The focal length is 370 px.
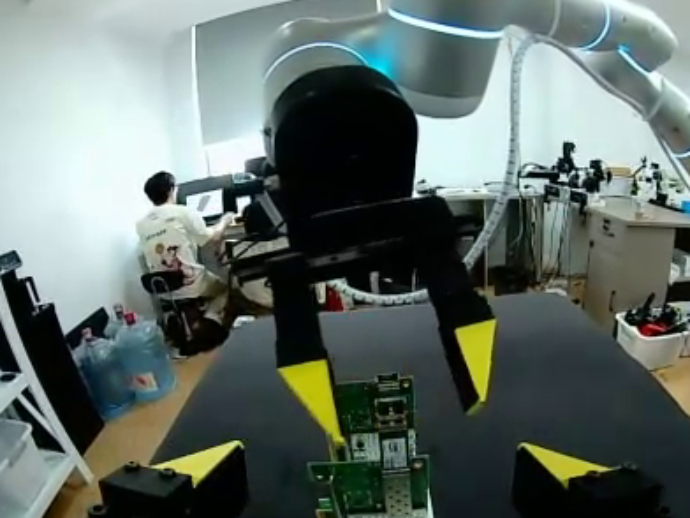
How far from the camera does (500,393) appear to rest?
420 millimetres

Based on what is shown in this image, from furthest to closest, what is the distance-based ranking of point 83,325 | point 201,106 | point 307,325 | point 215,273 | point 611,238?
point 201,106
point 215,273
point 83,325
point 611,238
point 307,325

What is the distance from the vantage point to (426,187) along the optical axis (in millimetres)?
2731

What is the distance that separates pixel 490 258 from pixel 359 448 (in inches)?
111.30

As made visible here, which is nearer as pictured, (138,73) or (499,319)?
(499,319)

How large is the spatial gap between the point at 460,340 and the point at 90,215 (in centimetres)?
269.4

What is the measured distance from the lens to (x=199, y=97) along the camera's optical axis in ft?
9.855

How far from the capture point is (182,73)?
2944mm

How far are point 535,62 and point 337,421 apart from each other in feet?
11.144

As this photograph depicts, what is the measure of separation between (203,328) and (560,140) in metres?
3.168

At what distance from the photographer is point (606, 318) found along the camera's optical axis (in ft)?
5.617

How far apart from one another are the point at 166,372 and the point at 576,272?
113.05 inches

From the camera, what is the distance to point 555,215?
250.5 centimetres

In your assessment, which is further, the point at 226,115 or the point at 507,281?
the point at 226,115

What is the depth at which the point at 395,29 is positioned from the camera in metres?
0.252

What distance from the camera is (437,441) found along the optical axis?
36.2cm

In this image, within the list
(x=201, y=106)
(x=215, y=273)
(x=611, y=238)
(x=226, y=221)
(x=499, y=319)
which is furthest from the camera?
(x=201, y=106)

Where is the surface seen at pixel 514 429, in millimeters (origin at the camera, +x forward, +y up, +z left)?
(354, -188, -191)

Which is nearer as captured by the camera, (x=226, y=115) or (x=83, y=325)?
(x=83, y=325)

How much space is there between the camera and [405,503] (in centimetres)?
17.1

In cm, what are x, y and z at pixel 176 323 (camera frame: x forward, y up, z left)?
(229.8, -39.8, 114.3)

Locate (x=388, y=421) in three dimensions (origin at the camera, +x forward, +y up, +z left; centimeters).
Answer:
(24.6, -11.6, -3.0)

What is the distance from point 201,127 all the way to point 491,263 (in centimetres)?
280.1
